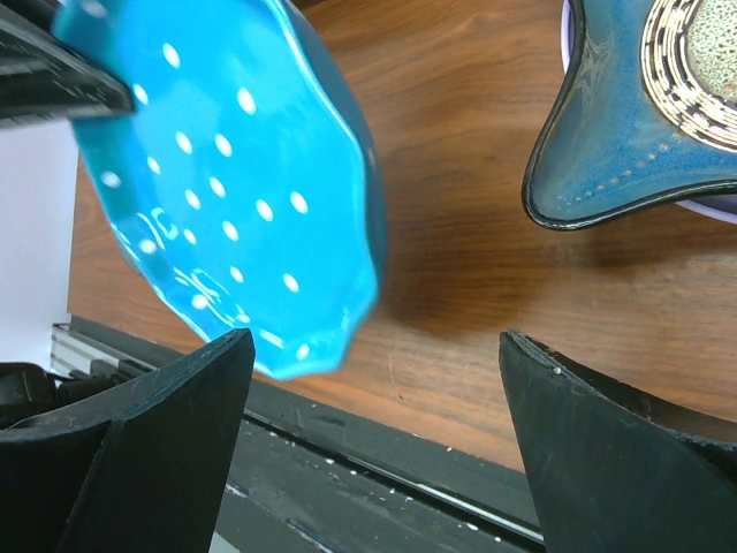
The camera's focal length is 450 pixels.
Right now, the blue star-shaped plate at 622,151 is 12.4 cm from the gripper tips.
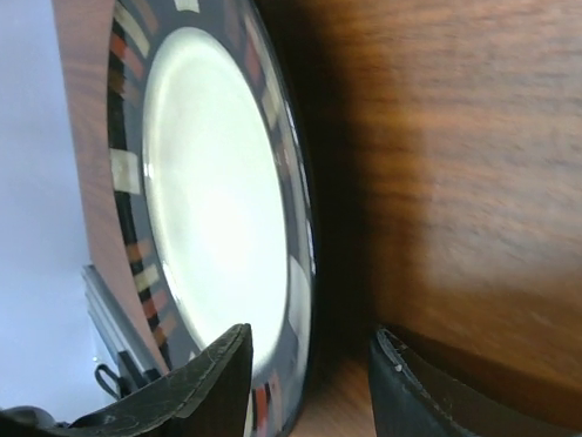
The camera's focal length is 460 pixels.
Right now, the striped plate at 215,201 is 9.9 cm from the gripper tips.
